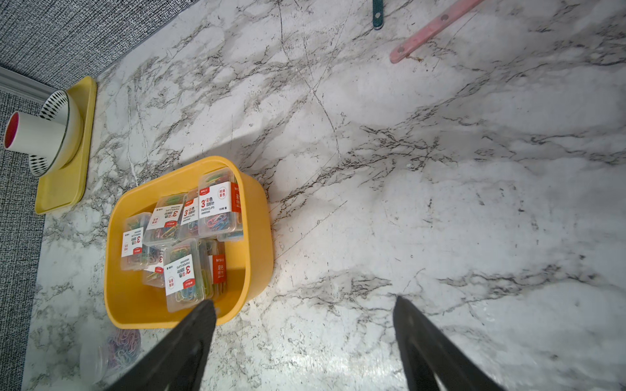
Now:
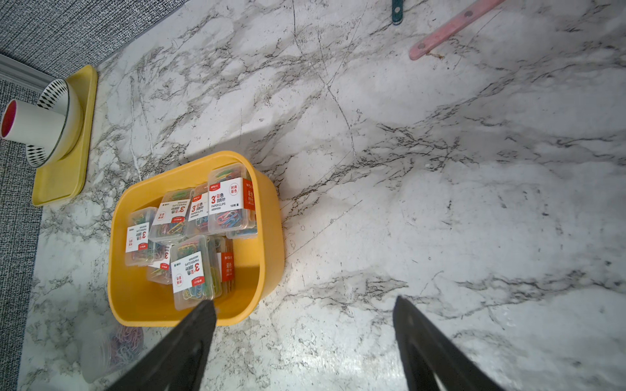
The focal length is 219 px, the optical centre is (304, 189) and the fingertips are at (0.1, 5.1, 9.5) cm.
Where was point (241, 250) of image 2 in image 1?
[233, 252]
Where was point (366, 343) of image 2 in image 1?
[352, 341]
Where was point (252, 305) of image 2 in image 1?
[238, 306]
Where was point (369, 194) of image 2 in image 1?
[353, 195]
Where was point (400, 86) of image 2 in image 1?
[381, 89]
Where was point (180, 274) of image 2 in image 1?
[172, 277]
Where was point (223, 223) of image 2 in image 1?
[213, 226]
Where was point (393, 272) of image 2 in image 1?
[377, 271]
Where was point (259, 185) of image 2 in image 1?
[245, 189]
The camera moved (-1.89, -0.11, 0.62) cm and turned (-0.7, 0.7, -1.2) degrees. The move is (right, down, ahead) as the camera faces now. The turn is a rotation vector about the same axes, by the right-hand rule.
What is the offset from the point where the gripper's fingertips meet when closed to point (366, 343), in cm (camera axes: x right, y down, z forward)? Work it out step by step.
Match in image 1: (352, 341)
Lens distortion: small
With the camera's turn undone = (352, 341) rotated by (0.7, -0.7, 1.2) degrees = (346, 338)
Shift in x = 346 − 366 = -20 px
Pixels from centre = 346 − 304 = 42 px
Depth = (focal length × move right − pixels from centre × move ahead) / shift = (219 × (-1.89) − 42 × 0.62) / (-20) = (-413.91 − 26.04) / (-20) = -439.95 / (-20) = 22.0 cm
Right of the camera ≈ 6.2 cm
Down from the camera ≈ 14.4 cm
From the fingertips = (right, down, depth) − fingertips = (6.2, 14.4, 22.0) − (0.1, 5.1, 9.5) = (6.1, 9.3, 12.5) cm
If I closed now, would that point be between the fingertips? no
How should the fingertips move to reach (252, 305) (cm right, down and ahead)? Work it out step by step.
Match in image 1: (238, 306)
Lens distortion: small
With the camera's turn undone = (238, 306) rotated by (0.7, -0.7, 1.2) degrees = (233, 302)
Shift in x = 233 − 252 = -19 px
Pixels from centre = 233 − 304 = -71 px
Depth = (focal length × move right − pixels from centre × move ahead) / shift = (219 × (-1.89) − (-71) × 0.62) / (-19) = (-413.91 − (-44.02)) / (-19) = -369.89 / (-19) = 19.5 cm
Right of the camera ≈ -4.6 cm
Down from the camera ≈ 9.6 cm
From the fingertips = (right, down, depth) − fingertips = (-4.6, 9.6, 19.5) − (0.1, 5.1, 9.5) = (-4.7, 4.5, 10.0) cm
If I closed now, would that point be between the fingertips? no
